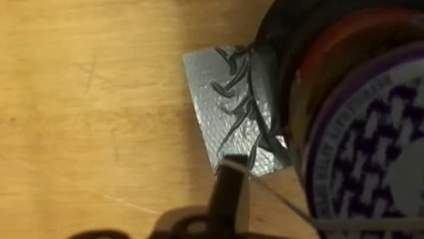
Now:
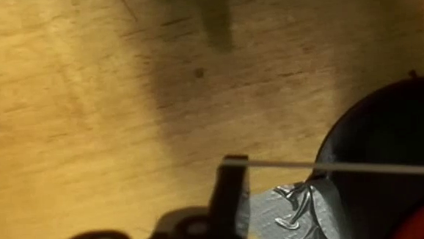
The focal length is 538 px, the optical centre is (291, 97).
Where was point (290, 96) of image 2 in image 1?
out of view
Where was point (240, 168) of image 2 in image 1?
on the gripper
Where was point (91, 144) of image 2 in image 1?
out of view
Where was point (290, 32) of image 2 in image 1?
out of view
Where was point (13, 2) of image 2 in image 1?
out of view
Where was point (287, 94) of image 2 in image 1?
out of view
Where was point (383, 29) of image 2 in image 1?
out of view
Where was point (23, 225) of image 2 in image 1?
out of view
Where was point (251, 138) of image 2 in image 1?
out of view
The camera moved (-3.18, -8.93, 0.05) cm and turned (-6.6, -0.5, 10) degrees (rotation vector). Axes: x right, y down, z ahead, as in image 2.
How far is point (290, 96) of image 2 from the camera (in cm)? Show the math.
Match in image 1: out of view, so can't triangulate
Depth by eye ~ 23.6 cm
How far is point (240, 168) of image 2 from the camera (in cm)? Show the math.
Match in image 1: it moves with the camera, so can't triangulate
Depth by eye ~ 14.6 cm
